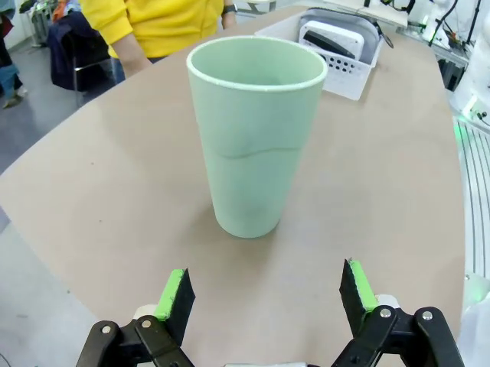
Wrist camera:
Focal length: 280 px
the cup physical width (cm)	7.2
